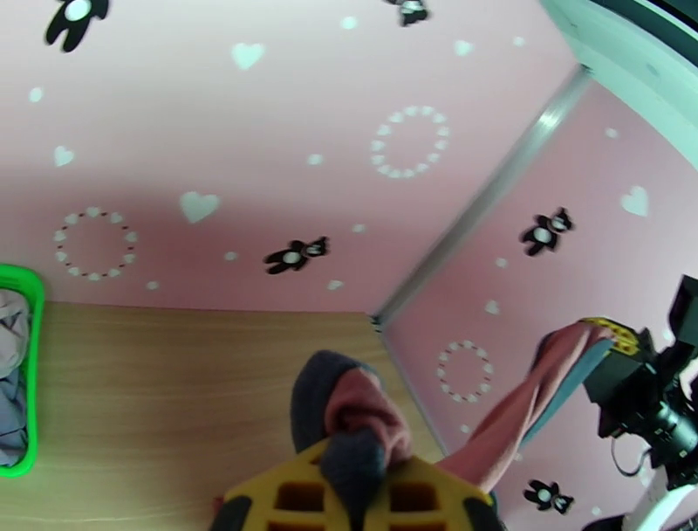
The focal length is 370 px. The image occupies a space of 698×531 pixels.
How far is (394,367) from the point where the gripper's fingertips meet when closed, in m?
0.932

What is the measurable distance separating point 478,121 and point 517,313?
45.8cm

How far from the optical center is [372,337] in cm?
102.8

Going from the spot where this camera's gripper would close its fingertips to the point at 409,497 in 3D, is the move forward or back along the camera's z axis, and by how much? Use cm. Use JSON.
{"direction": "back", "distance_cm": 1.9}

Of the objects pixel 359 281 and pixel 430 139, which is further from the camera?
pixel 359 281

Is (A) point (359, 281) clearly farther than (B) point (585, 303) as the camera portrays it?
Yes

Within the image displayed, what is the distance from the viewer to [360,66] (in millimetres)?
512

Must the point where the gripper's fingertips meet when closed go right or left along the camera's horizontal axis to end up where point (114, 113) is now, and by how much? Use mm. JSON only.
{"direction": "left", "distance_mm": 334}

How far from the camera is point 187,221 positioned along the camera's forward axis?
58.6cm

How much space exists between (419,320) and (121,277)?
0.783 meters

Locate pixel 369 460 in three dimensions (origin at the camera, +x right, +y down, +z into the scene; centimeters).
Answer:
(0.3, 3.9, 7.0)

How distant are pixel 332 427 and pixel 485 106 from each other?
76.5cm

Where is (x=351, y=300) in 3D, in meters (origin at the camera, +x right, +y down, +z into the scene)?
(-0.006, 0.075, 1.013)

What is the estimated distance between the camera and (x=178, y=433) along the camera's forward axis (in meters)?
0.539

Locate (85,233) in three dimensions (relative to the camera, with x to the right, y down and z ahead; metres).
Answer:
(-0.456, -0.067, 0.488)

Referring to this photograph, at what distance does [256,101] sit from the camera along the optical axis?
1.597ft

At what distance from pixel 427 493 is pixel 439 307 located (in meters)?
0.950

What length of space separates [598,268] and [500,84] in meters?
0.456

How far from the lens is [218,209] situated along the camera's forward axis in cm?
60.1

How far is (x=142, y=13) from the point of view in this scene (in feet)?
0.983

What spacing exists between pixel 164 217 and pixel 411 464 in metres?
0.601

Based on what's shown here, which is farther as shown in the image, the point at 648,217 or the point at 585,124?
the point at 585,124

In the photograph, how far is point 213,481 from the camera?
1.682ft

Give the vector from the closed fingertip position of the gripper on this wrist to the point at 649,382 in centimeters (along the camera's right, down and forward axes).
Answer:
(24.1, 4.2, 11.9)

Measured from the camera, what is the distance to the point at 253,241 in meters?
0.696

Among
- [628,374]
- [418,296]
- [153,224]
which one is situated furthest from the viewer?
[418,296]

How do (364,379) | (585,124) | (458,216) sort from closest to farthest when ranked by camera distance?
(364,379) < (585,124) < (458,216)
